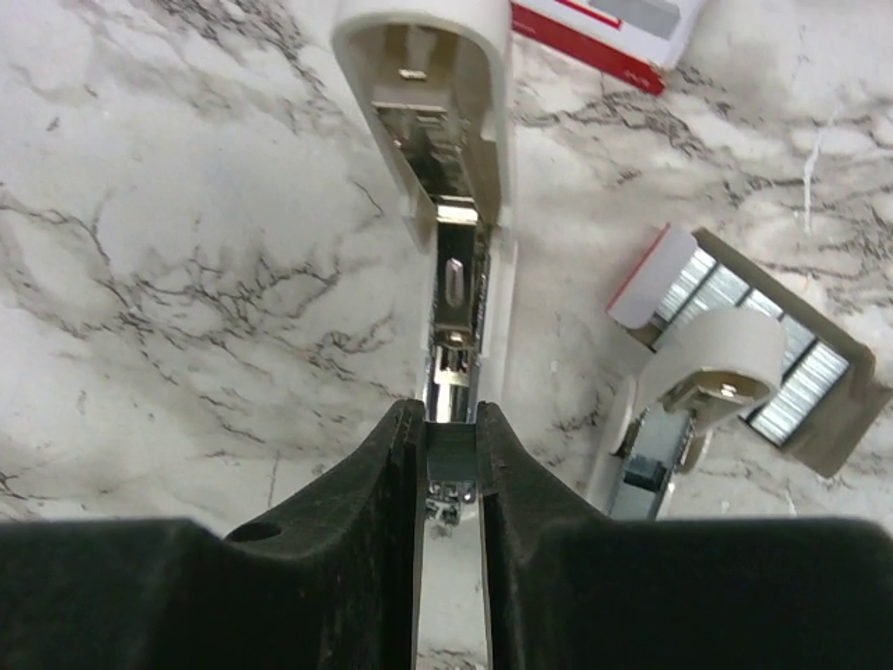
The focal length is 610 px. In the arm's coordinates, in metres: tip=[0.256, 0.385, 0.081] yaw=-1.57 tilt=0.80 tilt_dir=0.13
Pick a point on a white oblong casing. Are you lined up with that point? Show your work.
White oblong casing: pixel (733, 338)
Spot straight below the gripper: (481, 379)
Error right in the image ≈ 0.065 m
Error up in the image ≈ 0.020 m
Image right, in the arm's axes = (cos(yaw), sin(yaw)) = (cos(-1.57), sin(-1.57)) = (0.001, -1.000)
Image up, in the arm's axes = (-sin(yaw), cos(yaw)) = (1.000, 0.001)
Move = error right · image right + error up · image up = 0.065 · (0.001, -1.000) + 0.020 · (1.000, 0.001) = (0.020, -0.065) m
New position = tip + move = (0.256, 0.385) + (0.020, -0.065) = (0.276, 0.320) m
Length of the move = √(0.020² + (-0.065)²) = 0.068 m
Lined up (within 0.02 m)? 0.068 ≥ 0.02, so no
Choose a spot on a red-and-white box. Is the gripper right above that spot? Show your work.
Red-and-white box: pixel (627, 35)
Spot straight below the gripper: (481, 379)
Error right in the image ≈ 0.046 m
Error up in the image ≈ 0.105 m
Image right, in the arm's axes = (cos(yaw), sin(yaw)) = (cos(-1.57), sin(-1.57)) = (0.001, -1.000)
Image up, in the arm's axes = (-sin(yaw), cos(yaw)) = (1.000, 0.001)
Move = error right · image right + error up · image up = 0.046 · (0.001, -1.000) + 0.105 · (1.000, 0.001) = (0.105, -0.046) m
New position = tip + move = (0.256, 0.385) + (0.105, -0.046) = (0.361, 0.339) m
Length of the move = √(0.105² + (-0.046)²) = 0.115 m
Lined up (within 0.02 m)? 0.115 ≥ 0.02, so no
